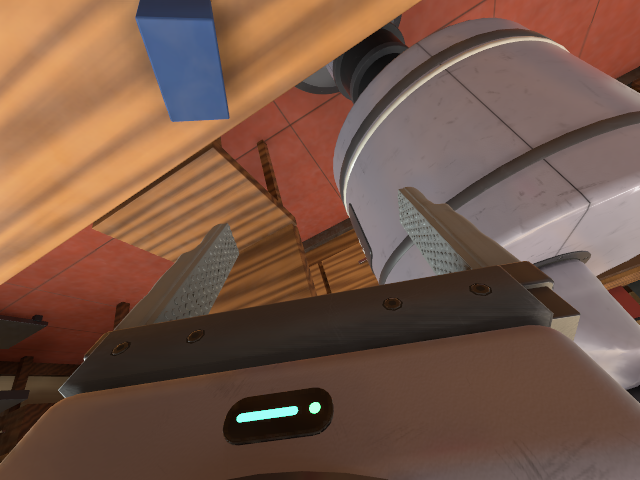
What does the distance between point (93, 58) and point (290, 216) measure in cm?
78.7

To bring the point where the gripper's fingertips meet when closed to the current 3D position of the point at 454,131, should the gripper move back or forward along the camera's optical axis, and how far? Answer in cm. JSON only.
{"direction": "forward", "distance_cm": 7.2}

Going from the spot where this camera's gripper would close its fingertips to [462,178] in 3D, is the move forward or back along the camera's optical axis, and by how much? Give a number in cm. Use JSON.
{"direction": "forward", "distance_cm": 5.4}

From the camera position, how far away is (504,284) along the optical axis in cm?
6.6

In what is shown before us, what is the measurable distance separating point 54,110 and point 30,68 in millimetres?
41

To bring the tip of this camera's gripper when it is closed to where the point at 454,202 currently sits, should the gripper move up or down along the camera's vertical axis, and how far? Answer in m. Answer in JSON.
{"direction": "up", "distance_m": 0.021}

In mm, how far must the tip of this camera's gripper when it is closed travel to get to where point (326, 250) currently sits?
1807

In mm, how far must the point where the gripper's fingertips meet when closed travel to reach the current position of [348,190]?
217

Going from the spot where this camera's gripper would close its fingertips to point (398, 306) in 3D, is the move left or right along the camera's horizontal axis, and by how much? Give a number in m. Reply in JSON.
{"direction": "right", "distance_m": 0.022}

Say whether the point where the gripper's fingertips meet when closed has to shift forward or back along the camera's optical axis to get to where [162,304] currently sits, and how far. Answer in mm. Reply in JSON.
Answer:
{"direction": "back", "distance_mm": 75}

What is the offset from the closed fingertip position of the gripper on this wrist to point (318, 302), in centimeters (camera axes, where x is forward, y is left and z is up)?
(-11.1, -0.3, -2.8)

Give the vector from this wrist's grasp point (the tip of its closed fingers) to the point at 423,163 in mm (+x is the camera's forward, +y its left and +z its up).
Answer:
(84, -103, 62)

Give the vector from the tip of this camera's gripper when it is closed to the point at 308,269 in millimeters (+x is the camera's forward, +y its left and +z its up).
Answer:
(795, 37, -114)

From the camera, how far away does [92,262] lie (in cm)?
164.3

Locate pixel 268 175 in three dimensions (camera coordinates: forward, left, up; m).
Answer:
(1.163, 0.214, 0.268)

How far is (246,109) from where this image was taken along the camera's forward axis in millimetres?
348

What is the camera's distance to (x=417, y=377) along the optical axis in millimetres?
49

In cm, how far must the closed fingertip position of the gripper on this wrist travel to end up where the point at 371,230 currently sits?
16.5

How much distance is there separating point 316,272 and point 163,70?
1689 mm

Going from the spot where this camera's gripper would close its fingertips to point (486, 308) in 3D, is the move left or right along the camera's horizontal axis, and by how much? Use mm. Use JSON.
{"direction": "right", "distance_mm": 40}
